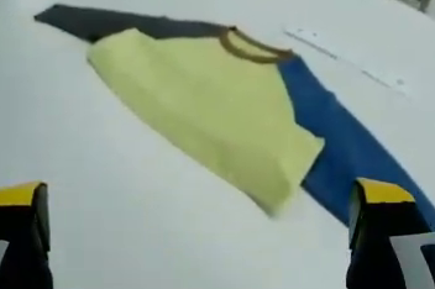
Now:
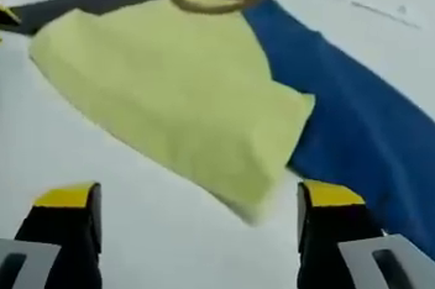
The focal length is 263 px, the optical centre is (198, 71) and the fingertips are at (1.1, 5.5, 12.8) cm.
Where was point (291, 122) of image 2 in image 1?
[305, 155]
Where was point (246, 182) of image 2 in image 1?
[273, 189]
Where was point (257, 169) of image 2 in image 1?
[282, 182]
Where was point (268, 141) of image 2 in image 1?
[289, 165]
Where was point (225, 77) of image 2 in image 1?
[261, 115]
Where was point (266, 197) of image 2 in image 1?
[286, 201]
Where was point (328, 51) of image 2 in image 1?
[339, 110]
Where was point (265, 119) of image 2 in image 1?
[287, 149]
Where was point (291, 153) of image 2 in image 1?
[304, 177]
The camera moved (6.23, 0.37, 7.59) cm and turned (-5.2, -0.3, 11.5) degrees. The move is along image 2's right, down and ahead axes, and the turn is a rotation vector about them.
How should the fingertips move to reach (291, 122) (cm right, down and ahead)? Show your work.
In image 1: (305, 155)
Lens distortion: too large to triangulate
Depth by eye ≈ 18.3 cm
Right of the camera ≈ 6.8 cm
Down from the camera ≈ 3.8 cm
Offset = (right, down, depth) - fingertips = (6.8, 3.8, 18.3) - (1.1, 5.5, 12.8) = (5.7, -1.7, 5.5) cm
Would the fingertips close on that exact spot? no
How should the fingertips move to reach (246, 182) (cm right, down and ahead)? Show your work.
In image 1: (273, 189)
Lens distortion: too large to triangulate
Depth by eye ≈ 16.0 cm
Right of the camera ≈ 3.2 cm
Down from the camera ≈ 7.3 cm
Offset = (right, down, depth) - fingertips = (3.2, 7.3, 16.0) - (1.1, 5.5, 12.8) = (2.1, 1.8, 3.2) cm
Would the fingertips close on that exact spot? no
